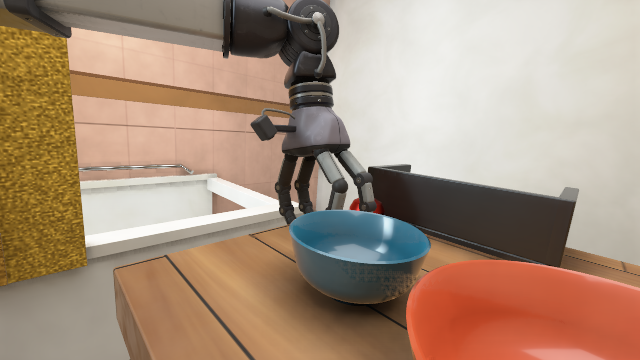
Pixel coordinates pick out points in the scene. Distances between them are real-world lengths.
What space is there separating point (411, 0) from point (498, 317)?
2473 mm

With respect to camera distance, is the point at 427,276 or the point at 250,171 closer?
the point at 427,276

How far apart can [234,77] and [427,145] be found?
158.3 centimetres

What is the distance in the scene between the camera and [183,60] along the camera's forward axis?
1.813m

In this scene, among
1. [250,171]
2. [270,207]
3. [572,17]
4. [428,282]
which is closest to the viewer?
[428,282]

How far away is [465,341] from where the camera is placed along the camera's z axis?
5.59 inches

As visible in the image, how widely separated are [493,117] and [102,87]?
2.392 m

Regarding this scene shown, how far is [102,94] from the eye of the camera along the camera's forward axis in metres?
1.548

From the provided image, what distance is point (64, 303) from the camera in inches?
30.74

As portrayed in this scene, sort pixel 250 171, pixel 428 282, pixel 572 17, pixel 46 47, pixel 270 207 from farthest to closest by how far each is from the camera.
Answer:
1. pixel 250 171
2. pixel 572 17
3. pixel 270 207
4. pixel 46 47
5. pixel 428 282

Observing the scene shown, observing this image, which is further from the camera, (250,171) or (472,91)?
(250,171)

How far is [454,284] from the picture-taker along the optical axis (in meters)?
0.147

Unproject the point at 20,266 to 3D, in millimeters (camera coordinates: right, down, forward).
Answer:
(-756, 218, 676)

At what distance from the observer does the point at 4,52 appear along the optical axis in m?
0.599

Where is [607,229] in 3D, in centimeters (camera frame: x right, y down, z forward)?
(152.1, 26.2, 141.5)

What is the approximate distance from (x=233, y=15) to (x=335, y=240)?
26.4 cm

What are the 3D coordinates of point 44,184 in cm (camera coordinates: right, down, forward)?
(-70.1, 1.1, 68.1)

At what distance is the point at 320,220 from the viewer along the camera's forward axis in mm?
256

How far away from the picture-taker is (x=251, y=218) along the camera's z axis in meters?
1.161

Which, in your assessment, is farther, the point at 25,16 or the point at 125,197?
the point at 125,197

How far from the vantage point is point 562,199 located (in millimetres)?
262

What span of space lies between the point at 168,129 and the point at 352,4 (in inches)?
76.04

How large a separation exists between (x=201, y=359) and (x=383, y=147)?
2300 mm
